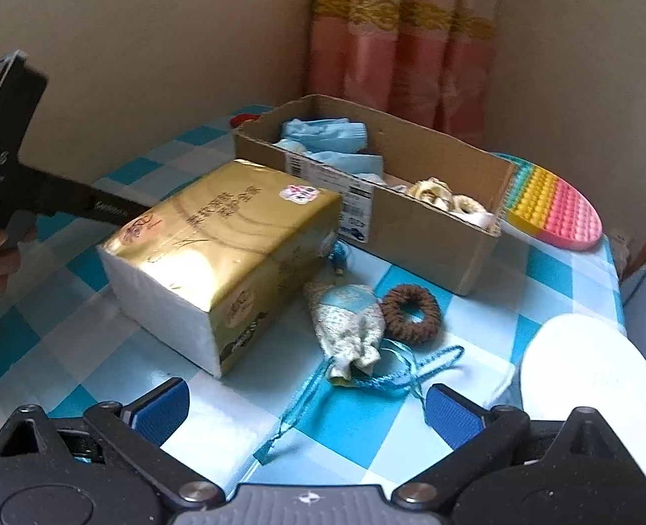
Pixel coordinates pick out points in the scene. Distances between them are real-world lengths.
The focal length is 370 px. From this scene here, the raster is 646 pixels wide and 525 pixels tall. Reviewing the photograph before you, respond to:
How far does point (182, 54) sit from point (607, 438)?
20.38 inches

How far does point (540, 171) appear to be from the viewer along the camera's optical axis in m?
0.474

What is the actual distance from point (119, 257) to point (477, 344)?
9.29 inches

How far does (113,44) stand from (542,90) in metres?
1.037

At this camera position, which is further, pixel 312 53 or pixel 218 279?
pixel 312 53

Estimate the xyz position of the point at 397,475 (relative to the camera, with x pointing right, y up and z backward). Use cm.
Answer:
(4.0, -11.0, -16.7)

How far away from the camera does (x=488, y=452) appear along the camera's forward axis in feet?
0.213

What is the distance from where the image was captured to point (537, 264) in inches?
12.70

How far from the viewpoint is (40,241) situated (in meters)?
0.280

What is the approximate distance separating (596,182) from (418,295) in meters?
1.035

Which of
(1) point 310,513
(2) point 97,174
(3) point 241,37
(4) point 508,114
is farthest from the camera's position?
(4) point 508,114

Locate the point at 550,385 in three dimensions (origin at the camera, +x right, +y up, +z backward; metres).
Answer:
(0.103, -0.052, -0.137)

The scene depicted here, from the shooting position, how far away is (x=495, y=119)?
0.971 m

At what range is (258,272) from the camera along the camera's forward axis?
191mm

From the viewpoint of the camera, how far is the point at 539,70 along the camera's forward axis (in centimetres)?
81.4

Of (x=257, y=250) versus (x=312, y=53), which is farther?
(x=312, y=53)

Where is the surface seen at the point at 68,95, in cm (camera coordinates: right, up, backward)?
(-25.6, 17.9, -28.6)

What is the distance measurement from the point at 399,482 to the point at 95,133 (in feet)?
1.408

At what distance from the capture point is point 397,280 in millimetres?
279

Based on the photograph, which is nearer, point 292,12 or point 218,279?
point 218,279

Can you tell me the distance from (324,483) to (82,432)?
0.429 ft

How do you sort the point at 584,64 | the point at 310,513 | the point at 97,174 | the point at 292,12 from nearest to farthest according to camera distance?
1. the point at 310,513
2. the point at 97,174
3. the point at 292,12
4. the point at 584,64

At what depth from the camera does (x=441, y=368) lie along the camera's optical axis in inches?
8.60
